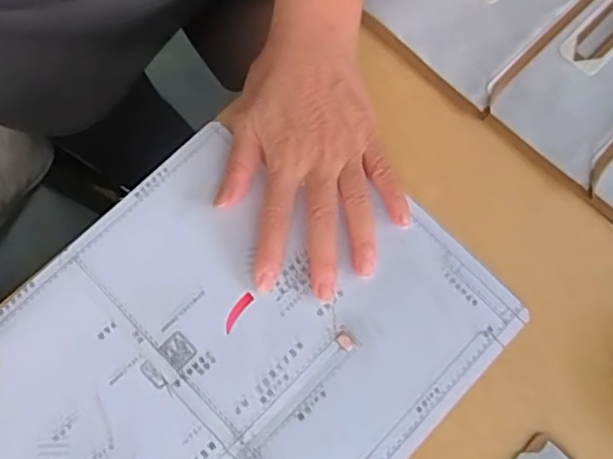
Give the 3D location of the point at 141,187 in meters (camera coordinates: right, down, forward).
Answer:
(-0.112, -0.029, 0.422)

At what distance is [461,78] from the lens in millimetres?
428

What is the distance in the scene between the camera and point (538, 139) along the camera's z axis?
1.359 ft

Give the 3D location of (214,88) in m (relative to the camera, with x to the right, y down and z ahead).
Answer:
(-0.176, -0.275, 1.182)

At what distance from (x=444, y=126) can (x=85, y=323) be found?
0.274 meters

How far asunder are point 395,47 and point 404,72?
20 mm

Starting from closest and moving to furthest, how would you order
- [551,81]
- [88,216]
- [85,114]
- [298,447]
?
[298,447] < [551,81] < [85,114] < [88,216]

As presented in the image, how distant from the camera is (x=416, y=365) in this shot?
0.387 meters

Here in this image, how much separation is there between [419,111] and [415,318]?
146mm

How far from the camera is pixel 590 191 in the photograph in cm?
40.5

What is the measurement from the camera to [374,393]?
1.262 ft

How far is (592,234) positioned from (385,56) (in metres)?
0.188

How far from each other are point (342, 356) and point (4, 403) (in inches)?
8.32

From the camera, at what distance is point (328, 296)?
394 mm

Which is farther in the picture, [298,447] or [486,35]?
[486,35]

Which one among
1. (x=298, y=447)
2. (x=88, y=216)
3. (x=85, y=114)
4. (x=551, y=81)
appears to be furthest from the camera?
(x=88, y=216)

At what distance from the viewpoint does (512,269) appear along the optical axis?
40.8 centimetres

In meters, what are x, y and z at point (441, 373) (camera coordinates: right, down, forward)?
(0.085, 0.090, 0.385)

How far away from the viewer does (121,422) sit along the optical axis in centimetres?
38.6

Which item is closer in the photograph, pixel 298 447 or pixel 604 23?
pixel 298 447

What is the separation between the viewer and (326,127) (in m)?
0.387

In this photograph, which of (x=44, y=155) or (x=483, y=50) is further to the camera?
(x=44, y=155)

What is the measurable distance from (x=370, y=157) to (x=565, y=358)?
0.595 feet
